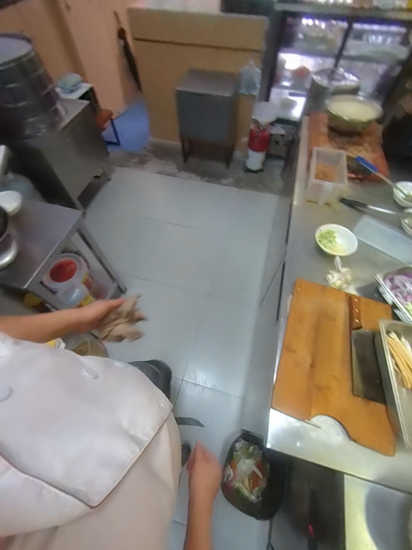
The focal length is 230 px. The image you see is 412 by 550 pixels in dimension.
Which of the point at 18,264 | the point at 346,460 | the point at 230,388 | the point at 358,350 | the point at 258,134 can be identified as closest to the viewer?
the point at 346,460

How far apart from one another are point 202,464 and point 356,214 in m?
1.138

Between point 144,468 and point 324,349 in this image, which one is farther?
point 324,349

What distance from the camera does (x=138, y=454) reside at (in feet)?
0.847

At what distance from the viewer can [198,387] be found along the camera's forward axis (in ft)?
4.780

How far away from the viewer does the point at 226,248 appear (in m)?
2.404

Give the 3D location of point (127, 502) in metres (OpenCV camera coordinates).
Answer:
(-0.069, 0.199, 0.205)

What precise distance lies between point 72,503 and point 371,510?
785mm

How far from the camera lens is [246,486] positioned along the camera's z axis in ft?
3.701

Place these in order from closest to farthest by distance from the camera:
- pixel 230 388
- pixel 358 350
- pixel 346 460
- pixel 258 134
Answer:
pixel 346 460, pixel 358 350, pixel 230 388, pixel 258 134

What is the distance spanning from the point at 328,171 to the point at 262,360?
3.687 ft

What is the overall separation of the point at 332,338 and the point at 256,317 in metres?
0.793

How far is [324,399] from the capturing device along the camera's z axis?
2.181 feet

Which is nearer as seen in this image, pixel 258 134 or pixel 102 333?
pixel 102 333

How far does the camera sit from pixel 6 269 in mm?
990

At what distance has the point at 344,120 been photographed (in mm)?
1377

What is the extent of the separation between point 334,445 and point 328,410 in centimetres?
8.1

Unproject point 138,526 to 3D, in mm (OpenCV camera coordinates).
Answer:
(-58, 216, 201)

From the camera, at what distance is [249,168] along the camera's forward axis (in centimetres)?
265.5

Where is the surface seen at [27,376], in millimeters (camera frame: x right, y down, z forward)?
(-173, 98, 226)

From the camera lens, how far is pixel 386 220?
1034 mm

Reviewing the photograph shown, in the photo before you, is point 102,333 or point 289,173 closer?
point 102,333

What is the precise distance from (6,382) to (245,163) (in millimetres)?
2832
